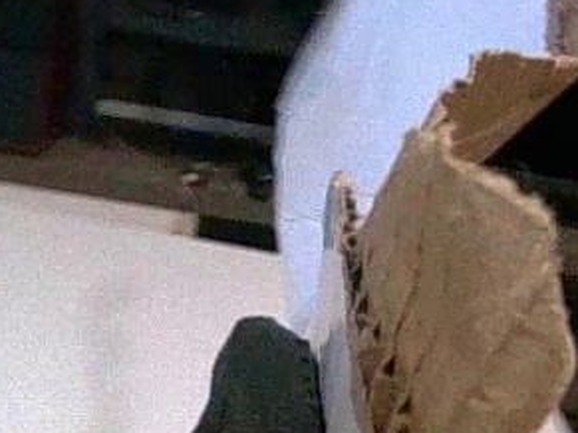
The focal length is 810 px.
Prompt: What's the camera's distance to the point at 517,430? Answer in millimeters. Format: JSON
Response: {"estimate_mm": 55}

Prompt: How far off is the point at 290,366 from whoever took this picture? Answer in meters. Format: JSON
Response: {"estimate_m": 0.077}

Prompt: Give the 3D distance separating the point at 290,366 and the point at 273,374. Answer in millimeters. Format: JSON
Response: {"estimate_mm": 3}

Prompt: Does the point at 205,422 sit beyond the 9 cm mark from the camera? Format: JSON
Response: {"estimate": false}

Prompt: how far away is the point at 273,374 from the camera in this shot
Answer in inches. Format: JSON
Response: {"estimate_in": 3.0}

